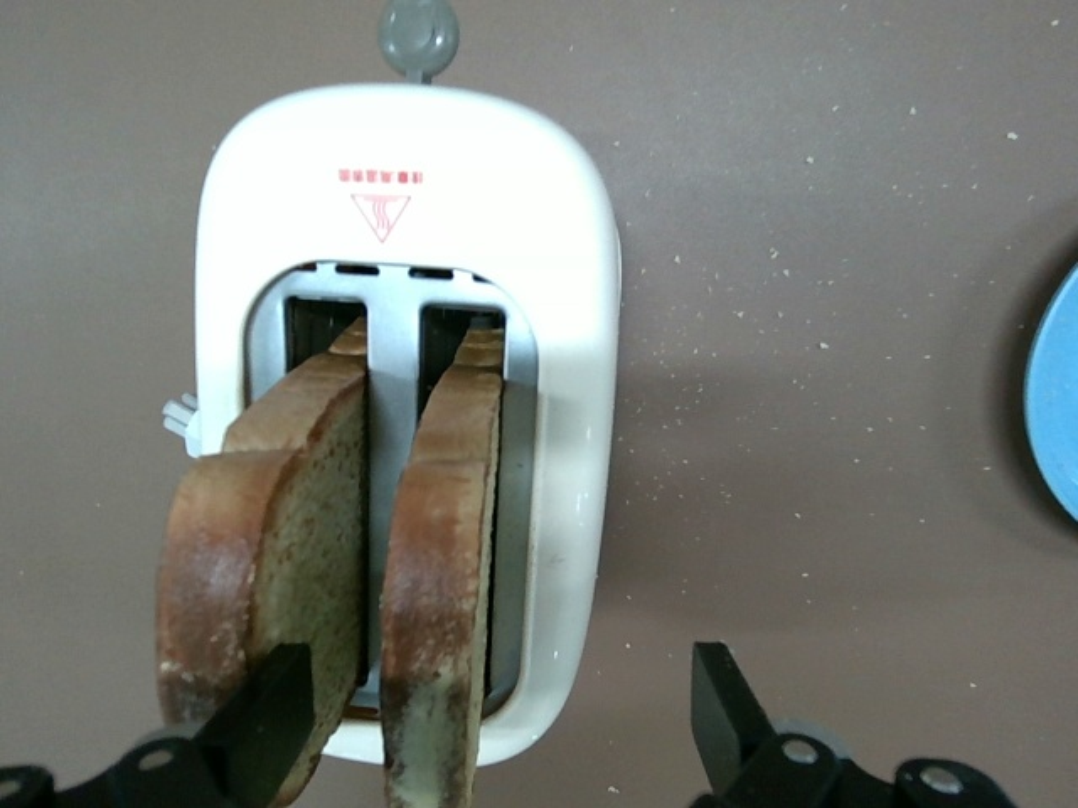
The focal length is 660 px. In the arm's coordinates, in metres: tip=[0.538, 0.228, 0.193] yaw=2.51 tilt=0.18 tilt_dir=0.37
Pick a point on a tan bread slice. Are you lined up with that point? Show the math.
Tan bread slice: pixel (440, 534)
Spot straight below the gripper: (503, 657)
Error right in the picture ≈ -0.007 m
Error up in the picture ≈ 0.045 m
Picture right, in the arm's axes = (cos(yaw), sin(yaw)) = (cos(2.51), sin(2.51)) = (-0.807, 0.590)
Picture up, in the arm's axes = (-sin(yaw), cos(yaw)) = (-0.590, -0.807)
Move = error right × picture right + error up × picture up = -0.007 × (-0.807, 0.590) + 0.045 × (-0.590, -0.807) = (-0.021, -0.040) m
New position = tip + move = (0.538, 0.228) + (-0.021, -0.040) = (0.517, 0.188) m
Distance to move = √((-0.021)² + (-0.040)²) = 0.045 m
Lined up (within 0.02 m)? 0.045 ≥ 0.02, so no
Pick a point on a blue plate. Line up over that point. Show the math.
Blue plate: pixel (1053, 361)
Spot straight below the gripper: (503, 657)
Error right in the picture ≈ 0.243 m
Error up in the picture ≈ 0.043 m
Picture right, in the arm's axes = (cos(yaw), sin(yaw)) = (cos(2.51), sin(2.51)) = (-0.807, 0.590)
Picture up, in the arm's axes = (-sin(yaw), cos(yaw)) = (-0.590, -0.807)
Move = error right × picture right + error up × picture up = 0.243 × (-0.807, 0.590) + 0.043 × (-0.590, -0.807) = (-0.221, 0.109) m
New position = tip + move = (0.538, 0.228) + (-0.221, 0.109) = (0.317, 0.337) m
Distance to move = √((-0.221)² + 0.109²) = 0.246 m
Already lined up (within 0.02 m)? 0.246 ≥ 0.02, so no
